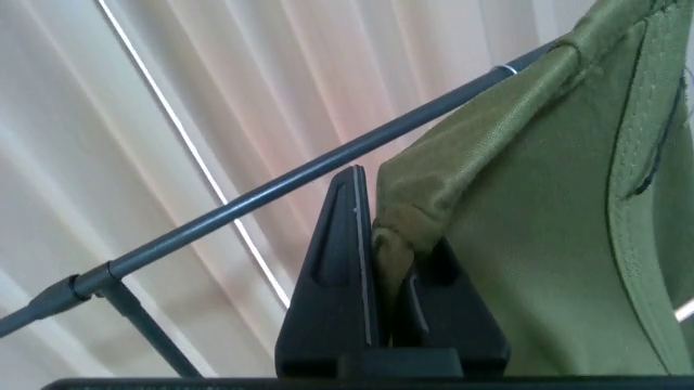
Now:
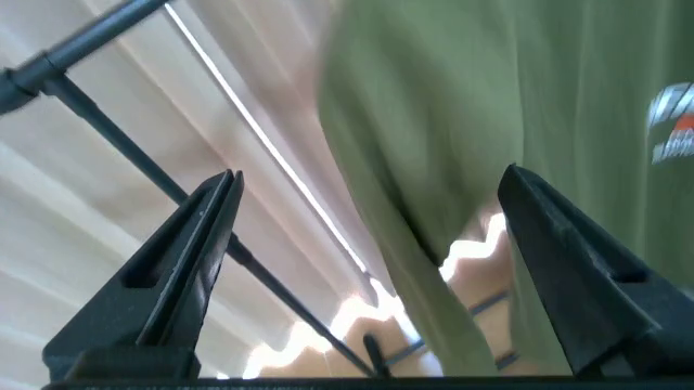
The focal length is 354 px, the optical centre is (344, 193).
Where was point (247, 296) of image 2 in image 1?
out of view
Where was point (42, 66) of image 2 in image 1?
[103, 276]
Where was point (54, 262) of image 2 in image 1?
out of view
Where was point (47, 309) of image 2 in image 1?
out of view
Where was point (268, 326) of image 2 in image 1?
out of view
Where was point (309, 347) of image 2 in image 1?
out of view
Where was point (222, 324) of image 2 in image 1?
out of view
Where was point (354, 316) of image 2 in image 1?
out of view
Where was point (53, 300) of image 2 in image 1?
out of view
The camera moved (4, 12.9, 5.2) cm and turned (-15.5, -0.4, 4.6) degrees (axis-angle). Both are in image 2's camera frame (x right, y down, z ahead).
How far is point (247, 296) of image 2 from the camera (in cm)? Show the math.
In image 1: out of view, so can't triangulate
Estimated depth ≈ 84.5 cm
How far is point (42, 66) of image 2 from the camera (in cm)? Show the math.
In image 1: (103, 276)
Lens distortion: small
With the camera's turn undone = (103, 276) rotated by (15.5, 0.4, -4.6) degrees = (118, 197)
Disparity in y = 197 − 66 = 131 px
Pixels from centre = 197 − 193 = 4 px
Depth = (focal length × move down − pixels from centre × move ahead) / disparity = (354 × 12.9 − 4 × 5.2) / 131 = (4566.6 − 20.8) / 131 = 4545.8 / 131 = 34.7 cm
